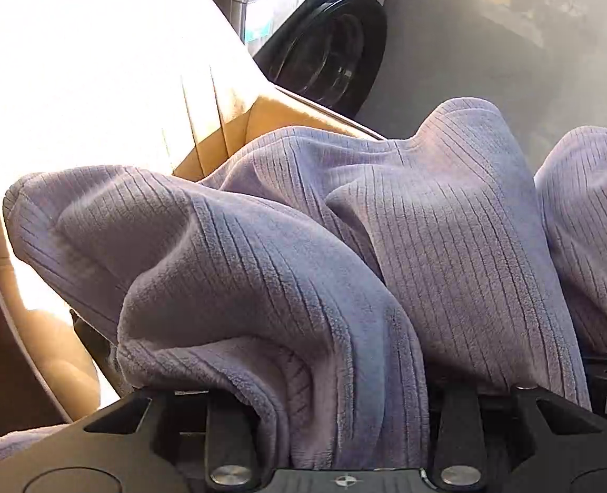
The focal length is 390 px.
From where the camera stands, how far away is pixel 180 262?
88 mm

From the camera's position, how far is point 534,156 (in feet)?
3.376

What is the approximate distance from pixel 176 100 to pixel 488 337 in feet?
1.909

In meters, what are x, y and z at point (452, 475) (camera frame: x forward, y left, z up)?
(0.056, -0.025, -0.040)

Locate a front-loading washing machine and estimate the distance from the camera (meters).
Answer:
(321,14), 0.736 meters

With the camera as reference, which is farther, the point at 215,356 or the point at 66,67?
the point at 66,67

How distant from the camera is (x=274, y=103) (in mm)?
580

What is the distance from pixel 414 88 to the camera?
1152 mm

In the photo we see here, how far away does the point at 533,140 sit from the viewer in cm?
100.4

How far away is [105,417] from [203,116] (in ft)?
1.934

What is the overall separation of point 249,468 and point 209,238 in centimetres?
4.9

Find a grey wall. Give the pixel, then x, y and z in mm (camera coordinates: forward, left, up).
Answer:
[526, 25], at (831, -594, 627)

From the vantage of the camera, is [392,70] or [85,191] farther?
[392,70]

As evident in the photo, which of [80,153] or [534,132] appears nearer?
[80,153]

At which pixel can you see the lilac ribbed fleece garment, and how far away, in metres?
(321, 256), 0.093 metres

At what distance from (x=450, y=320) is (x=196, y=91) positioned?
0.578 metres

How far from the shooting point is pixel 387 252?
0.108 meters

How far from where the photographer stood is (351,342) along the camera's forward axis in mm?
82

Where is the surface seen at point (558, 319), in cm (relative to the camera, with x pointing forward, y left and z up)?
(8.7, -6.7, -1.9)

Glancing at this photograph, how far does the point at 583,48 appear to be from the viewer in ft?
2.520
